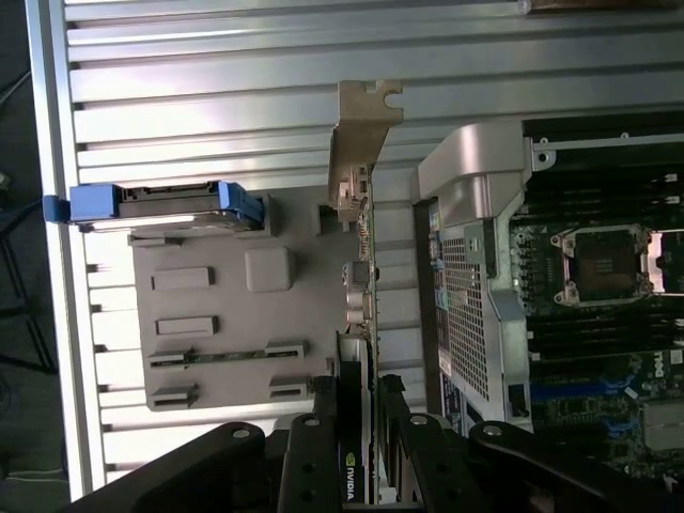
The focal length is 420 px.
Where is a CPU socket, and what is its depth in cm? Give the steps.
Pixel: (606, 257)
Endpoints: (564, 268), (647, 263)
Apparent size = √((647 - 564)² + (268 - 263)²) = 83 px
True size ≈ 8.1 cm
Distance from the camera = focal length × true size / apparent size = 420 × 8.1 / 83 = 41.0 cm
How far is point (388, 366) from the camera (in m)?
0.419
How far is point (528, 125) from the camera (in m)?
0.248
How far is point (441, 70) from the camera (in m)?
0.416
